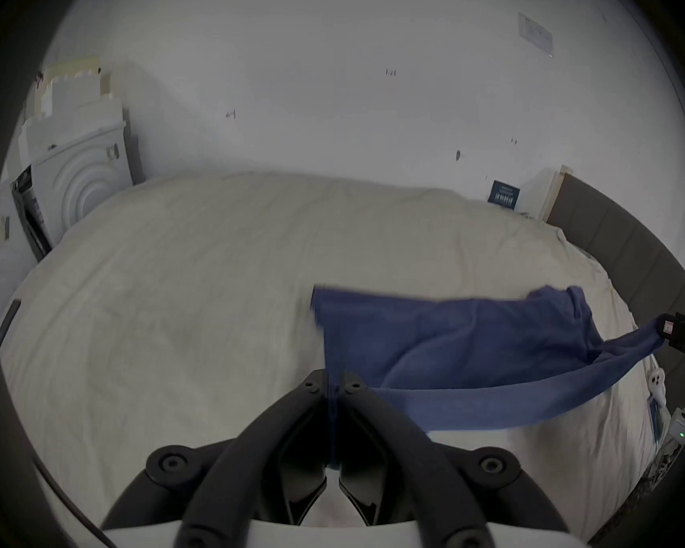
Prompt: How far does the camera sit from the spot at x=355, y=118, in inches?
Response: The spot at x=355, y=118 sits 29.7 in from the camera.

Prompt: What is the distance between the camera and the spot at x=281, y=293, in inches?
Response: The distance from the camera to the spot at x=281, y=293 is 12.3 in.

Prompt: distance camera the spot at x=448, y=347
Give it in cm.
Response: Relative to the camera, the spot at x=448, y=347 sits at a depth of 25.4 cm.

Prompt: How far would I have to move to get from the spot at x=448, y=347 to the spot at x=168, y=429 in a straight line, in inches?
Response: Straight-line distance, the spot at x=448, y=347 to the spot at x=168, y=429: 13.1 in.

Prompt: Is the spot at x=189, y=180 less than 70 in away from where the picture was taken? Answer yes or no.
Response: Yes.

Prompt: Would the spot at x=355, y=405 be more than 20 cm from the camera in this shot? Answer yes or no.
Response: No.

